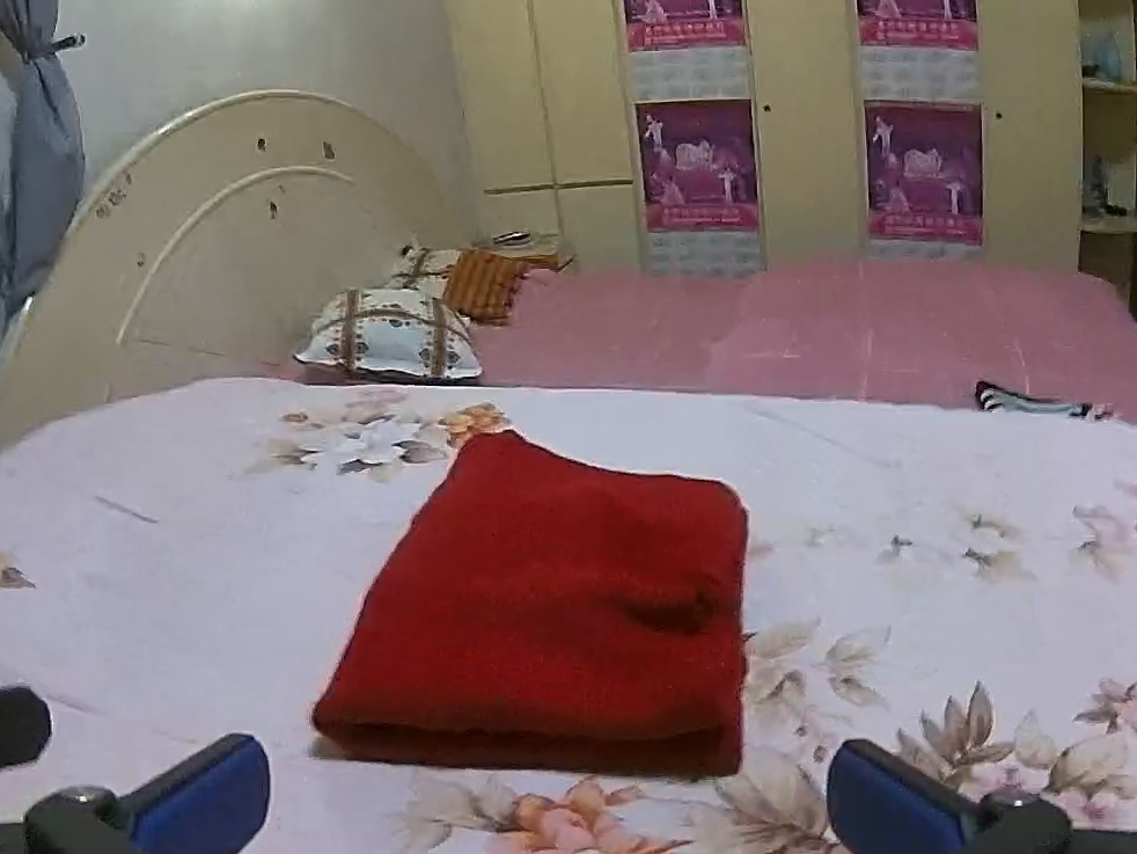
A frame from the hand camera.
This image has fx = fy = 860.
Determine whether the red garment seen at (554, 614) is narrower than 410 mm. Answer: yep
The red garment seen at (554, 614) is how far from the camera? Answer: 0.440 m
